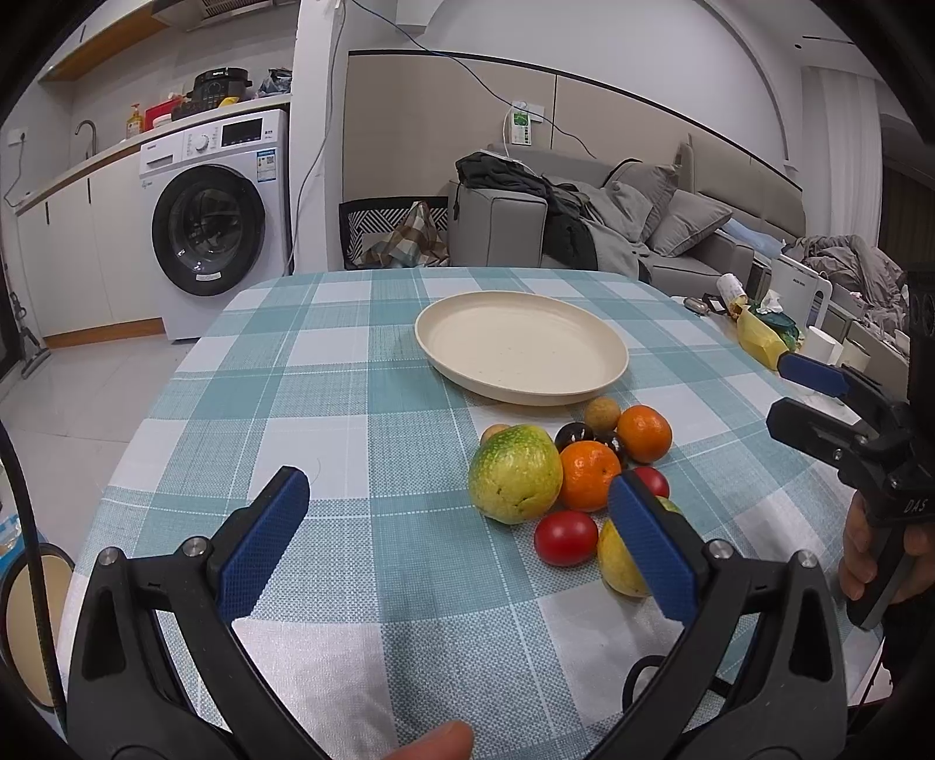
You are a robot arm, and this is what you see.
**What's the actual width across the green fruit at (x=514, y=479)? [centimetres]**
4.8

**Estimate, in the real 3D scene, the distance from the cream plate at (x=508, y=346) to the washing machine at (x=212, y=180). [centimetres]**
116.9

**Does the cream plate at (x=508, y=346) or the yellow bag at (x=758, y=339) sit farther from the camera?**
yellow bag

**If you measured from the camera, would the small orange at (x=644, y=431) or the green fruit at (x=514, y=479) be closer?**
green fruit

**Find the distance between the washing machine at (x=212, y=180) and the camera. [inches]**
34.1

